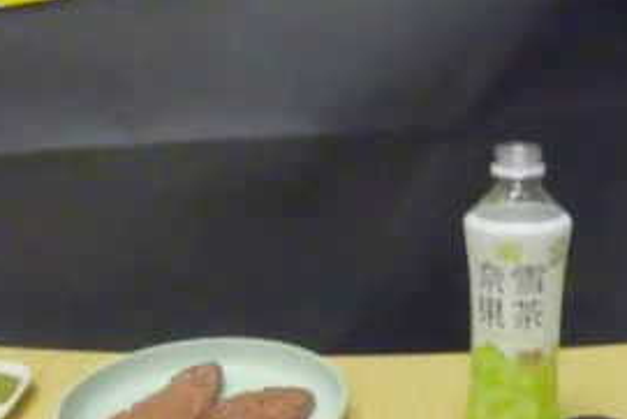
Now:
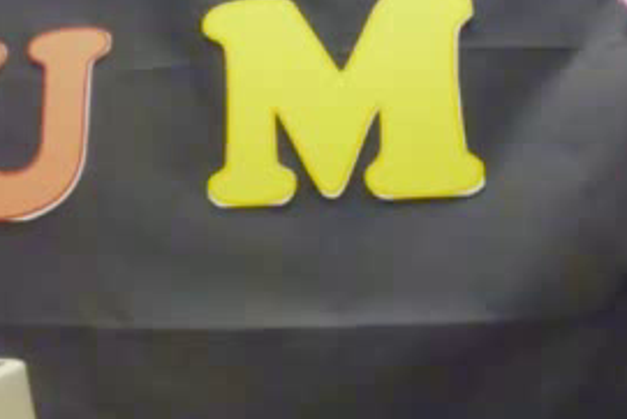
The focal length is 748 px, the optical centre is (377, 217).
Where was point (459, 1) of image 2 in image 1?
out of view
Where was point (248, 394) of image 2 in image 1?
[29, 240]
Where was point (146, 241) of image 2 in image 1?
out of view
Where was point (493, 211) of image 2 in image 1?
out of view
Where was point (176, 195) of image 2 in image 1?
out of view
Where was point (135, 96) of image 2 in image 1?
out of view
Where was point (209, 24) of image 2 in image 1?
out of view
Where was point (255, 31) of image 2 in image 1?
out of view
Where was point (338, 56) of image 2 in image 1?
out of view
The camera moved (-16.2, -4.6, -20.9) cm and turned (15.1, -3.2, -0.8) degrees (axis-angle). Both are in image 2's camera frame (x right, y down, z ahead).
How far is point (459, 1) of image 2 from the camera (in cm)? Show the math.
Match in image 1: out of view, so can't triangulate
Estimated depth ~ 95.4 cm
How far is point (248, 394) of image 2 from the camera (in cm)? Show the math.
Match in image 1: (29, 240)
Lens distortion: too large to triangulate
Estimated depth ~ 92.3 cm
